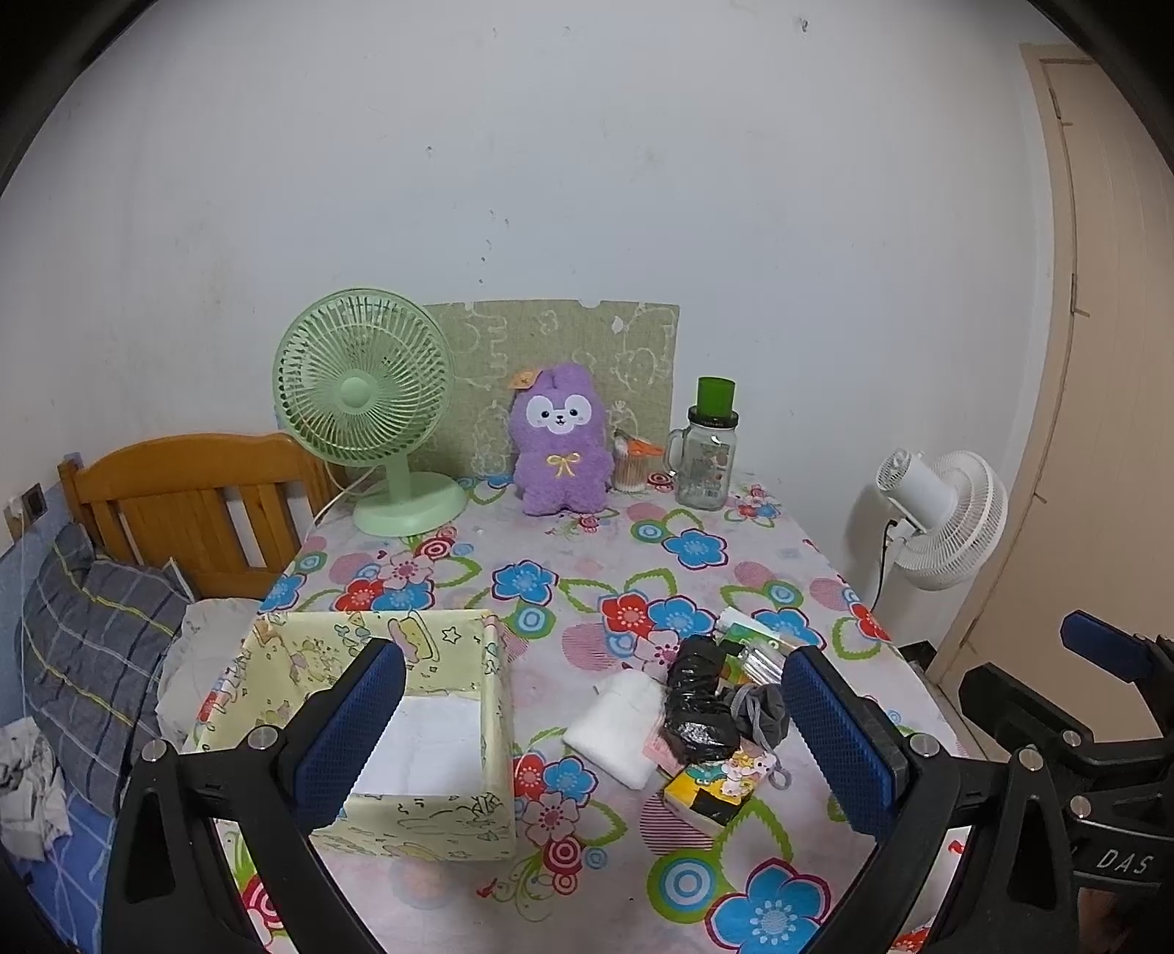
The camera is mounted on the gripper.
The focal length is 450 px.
**Order the purple plush bunny and the crumpled black plastic bag by distance to the camera: which is closest?
a: the purple plush bunny
b: the crumpled black plastic bag**
b

**Order the green desk fan @ [367, 403] and the green lid by distance to the camera: which is closest?
a: the green lid
b: the green desk fan**
b

**Order the yellow tissue packet and the white folded cloth by distance to the camera: which is closest?
a: the white folded cloth
b: the yellow tissue packet**
b

**Order the green patterned board and the pale yellow fabric box by distance to the camera: which is closest?
a: the pale yellow fabric box
b: the green patterned board**
a

**Order the white floor fan @ [946, 514] and the grey pouch by distance to the camera: which is closest?
a: the grey pouch
b: the white floor fan**
a

**Quick check: the purple plush bunny wider than 20 cm?
a: No
b: Yes**
a

